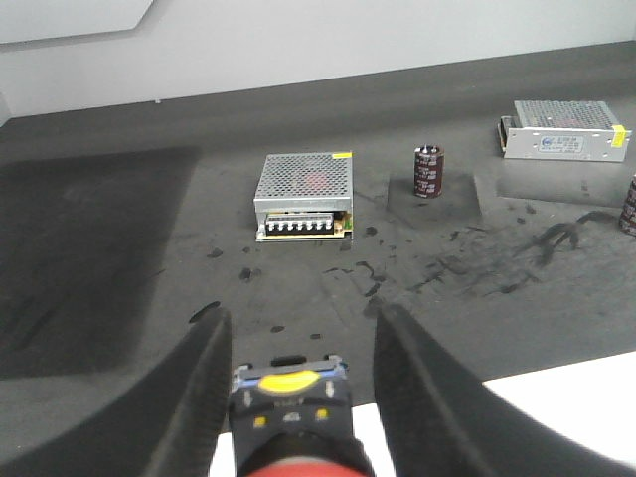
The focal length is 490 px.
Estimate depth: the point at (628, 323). Around 36.3 centimetres.
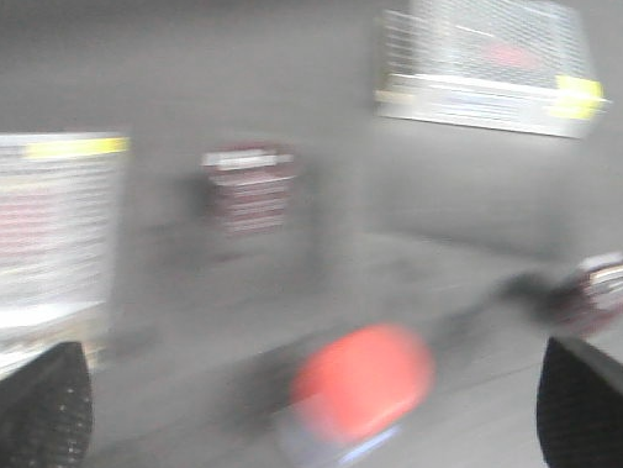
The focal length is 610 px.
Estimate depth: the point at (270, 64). Around 43.7 centimetres.
